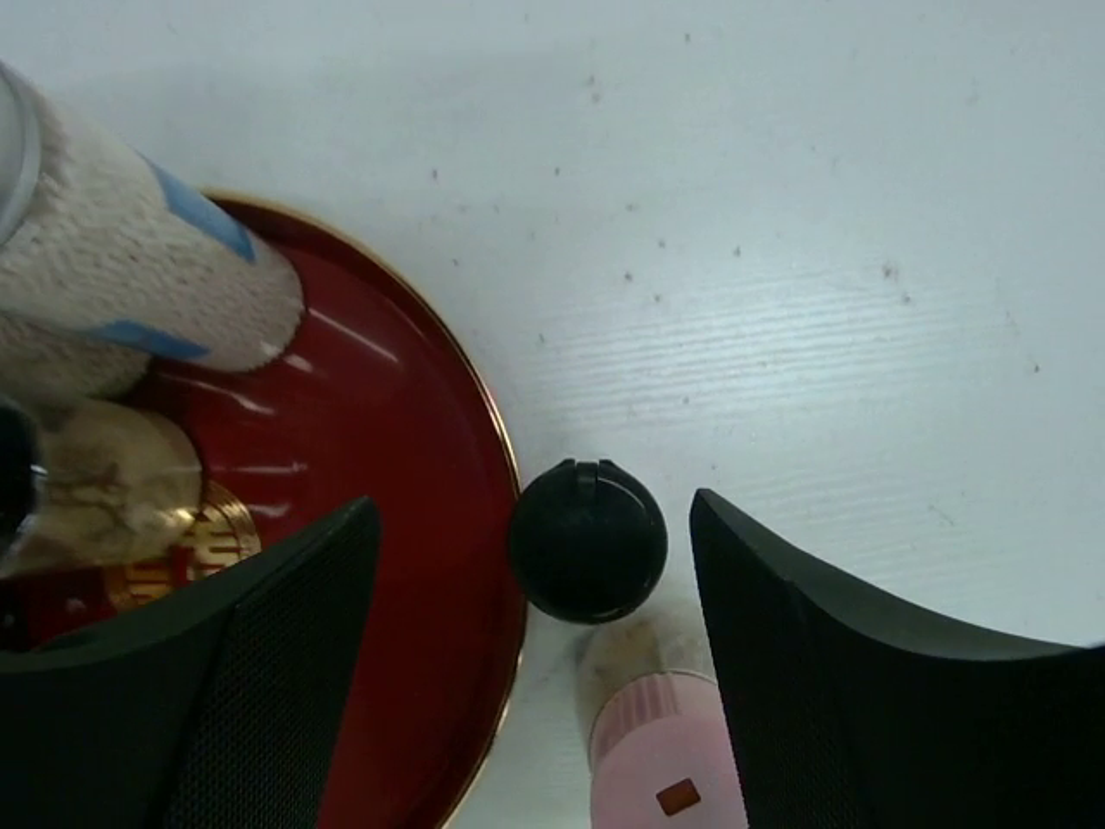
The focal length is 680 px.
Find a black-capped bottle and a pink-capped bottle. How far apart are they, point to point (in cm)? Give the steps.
Black-capped bottle: at (587, 539), depth ≈ 16.9 cm
Pink-capped bottle: at (665, 760), depth ≈ 16.3 cm
Gap in the image plane ≈ 5.6 cm
Depth gap = 16.9 - 16.3 = 0.6 cm
Total distance = √(gap in the image plane² + depth gap²) = √(5.6² + 0.6²) = 5.6 cm
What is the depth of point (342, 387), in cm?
28.4
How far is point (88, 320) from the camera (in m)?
0.194
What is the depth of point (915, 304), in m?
0.271
